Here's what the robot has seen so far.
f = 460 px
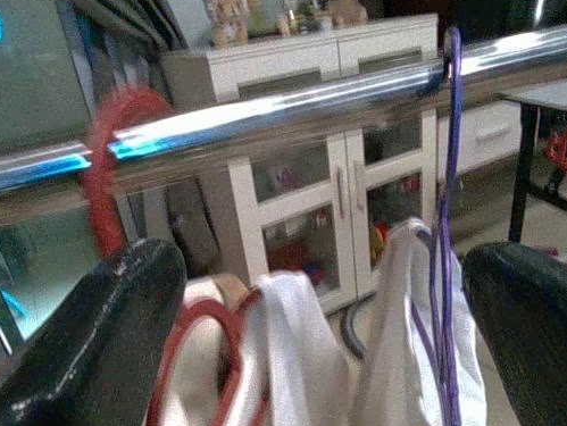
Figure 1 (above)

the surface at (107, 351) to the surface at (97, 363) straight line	3 mm
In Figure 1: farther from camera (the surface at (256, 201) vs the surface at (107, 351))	the surface at (256, 201)
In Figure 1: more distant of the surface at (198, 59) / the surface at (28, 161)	the surface at (198, 59)
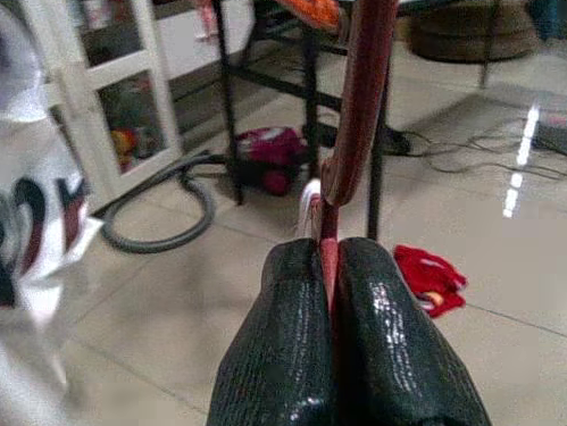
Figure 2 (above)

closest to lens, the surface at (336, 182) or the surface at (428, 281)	the surface at (336, 182)
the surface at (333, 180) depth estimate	76 mm
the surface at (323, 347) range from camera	64 mm
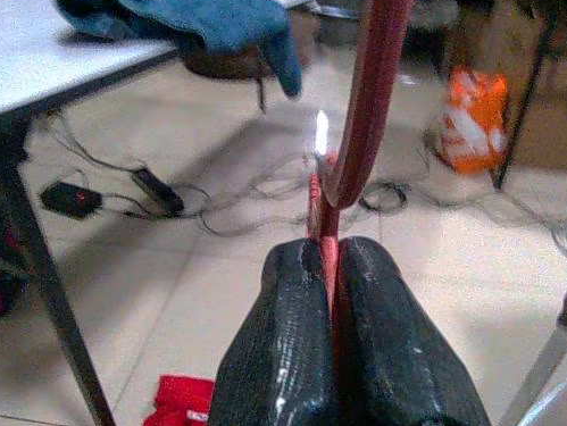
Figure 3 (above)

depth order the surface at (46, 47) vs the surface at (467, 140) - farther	the surface at (467, 140)
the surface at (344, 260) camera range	86 mm
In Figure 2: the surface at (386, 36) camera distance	61 mm
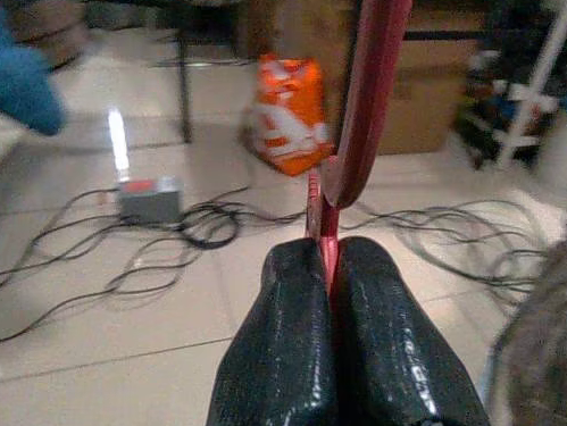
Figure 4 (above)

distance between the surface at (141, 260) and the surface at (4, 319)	290 mm
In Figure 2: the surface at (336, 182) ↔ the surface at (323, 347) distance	26 mm
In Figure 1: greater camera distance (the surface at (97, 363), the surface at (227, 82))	the surface at (227, 82)
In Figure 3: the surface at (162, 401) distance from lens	861 mm
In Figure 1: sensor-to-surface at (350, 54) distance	1105 mm
